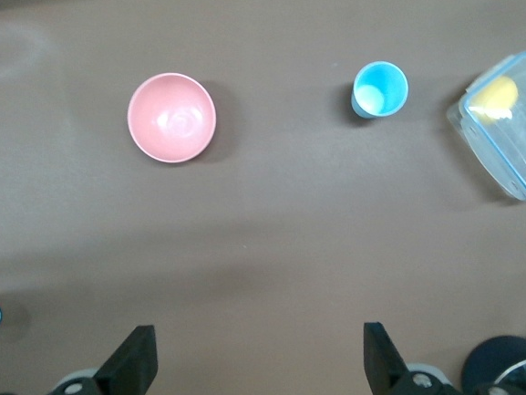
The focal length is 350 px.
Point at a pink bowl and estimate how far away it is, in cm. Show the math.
Location: (171, 111)
Edges: (171, 73), (171, 161)
Size in pixels = 161 - 73 = 88 px
Actual size ~ 13.6 cm
Distance = focal length * actual size / size in pixels = 350 * 13.6 / 88 = 54.1 cm
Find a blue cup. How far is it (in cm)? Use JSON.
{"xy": [380, 84], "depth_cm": 55.8}
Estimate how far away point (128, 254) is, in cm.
60.1
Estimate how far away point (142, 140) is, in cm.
54.9
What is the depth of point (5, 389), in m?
0.619
